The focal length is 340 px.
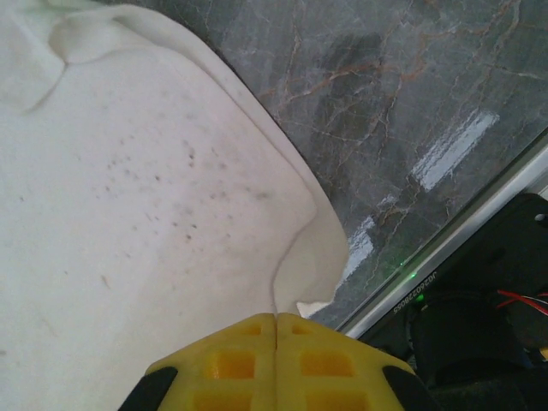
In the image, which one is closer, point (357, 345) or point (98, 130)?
point (357, 345)

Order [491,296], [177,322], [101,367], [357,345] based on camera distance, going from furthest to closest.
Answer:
[101,367] → [177,322] → [491,296] → [357,345]

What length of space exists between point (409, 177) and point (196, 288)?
6.97 inches

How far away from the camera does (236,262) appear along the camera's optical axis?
0.249 m

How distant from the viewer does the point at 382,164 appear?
0.698ft

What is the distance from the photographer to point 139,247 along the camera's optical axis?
266 millimetres

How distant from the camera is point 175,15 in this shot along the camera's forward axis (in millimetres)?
203

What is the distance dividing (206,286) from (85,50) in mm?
183

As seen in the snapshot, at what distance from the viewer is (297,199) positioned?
22.6 cm

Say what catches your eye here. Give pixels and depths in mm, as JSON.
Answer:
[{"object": "off-white t-shirt", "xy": [145, 197], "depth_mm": 249}, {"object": "table", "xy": [394, 77], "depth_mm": 192}]

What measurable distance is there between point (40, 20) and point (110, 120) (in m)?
0.071

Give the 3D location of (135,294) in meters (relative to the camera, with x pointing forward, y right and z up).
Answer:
(0.280, -0.119, -0.077)

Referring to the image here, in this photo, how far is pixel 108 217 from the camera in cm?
26.4

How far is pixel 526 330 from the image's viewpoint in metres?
0.234

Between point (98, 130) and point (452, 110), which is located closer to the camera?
point (452, 110)

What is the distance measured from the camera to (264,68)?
0.205 meters

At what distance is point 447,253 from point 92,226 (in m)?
0.270

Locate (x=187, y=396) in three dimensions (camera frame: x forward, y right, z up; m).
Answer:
(0.056, -0.015, -0.033)
